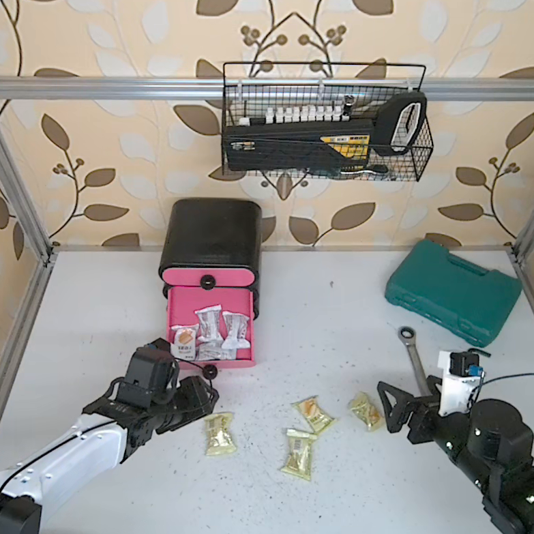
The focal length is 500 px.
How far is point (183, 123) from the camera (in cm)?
100.7
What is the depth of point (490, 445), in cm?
60.3
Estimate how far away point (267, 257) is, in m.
1.232
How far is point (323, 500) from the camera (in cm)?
85.9
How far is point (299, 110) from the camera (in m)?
0.838
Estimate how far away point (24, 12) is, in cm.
85.0
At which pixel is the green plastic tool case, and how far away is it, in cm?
(473, 299), 109.2 cm
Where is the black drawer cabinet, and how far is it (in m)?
(219, 242), 1.013 m
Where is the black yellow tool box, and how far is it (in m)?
(322, 144), 0.841 m
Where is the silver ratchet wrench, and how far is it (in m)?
(406, 334), 1.066 m
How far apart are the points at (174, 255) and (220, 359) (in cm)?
22.6
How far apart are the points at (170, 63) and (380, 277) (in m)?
0.635
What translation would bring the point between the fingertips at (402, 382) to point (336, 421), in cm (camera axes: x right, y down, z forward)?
-8.5, 9.3, 12.8
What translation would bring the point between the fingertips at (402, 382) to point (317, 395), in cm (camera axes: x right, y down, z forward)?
-11.5, 5.4, 16.8
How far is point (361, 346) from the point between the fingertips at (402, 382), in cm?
24.6
